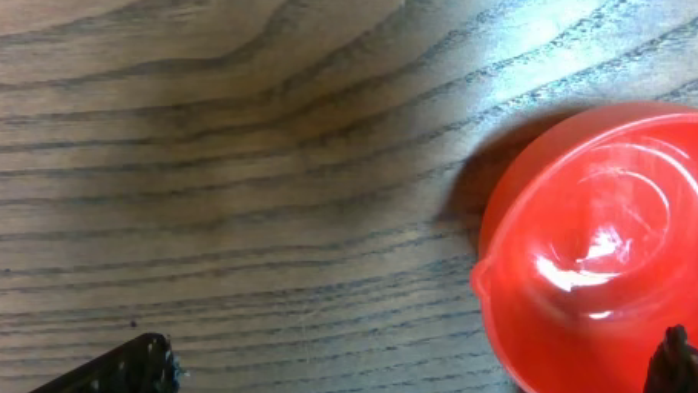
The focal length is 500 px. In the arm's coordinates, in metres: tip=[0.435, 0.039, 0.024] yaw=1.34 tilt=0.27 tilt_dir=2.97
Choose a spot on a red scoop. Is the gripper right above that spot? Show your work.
Red scoop: pixel (663, 238)
Spot straight below the gripper: (417, 299)
Error right in the image ≈ 0.056 m
Error up in the image ≈ 0.018 m
Image right, in the arm's axes = (cos(yaw), sin(yaw)) = (cos(1.34), sin(1.34)) = (0.229, 0.973)
Image up, in the arm's axes = (-sin(yaw), cos(yaw)) = (-0.973, 0.229)
Move = error right × image right + error up × image up = 0.056 × (0.229, 0.973) + 0.018 × (-0.973, 0.229) = (-0.005, 0.059) m
Target = tip + move = (0.435, 0.039) + (-0.005, 0.059) = (0.430, 0.098) m
Distance to move = √((-0.005)² + 0.059²) = 0.059 m
Lined up (within 0.02 m)? 0.059 ≥ 0.02, so no
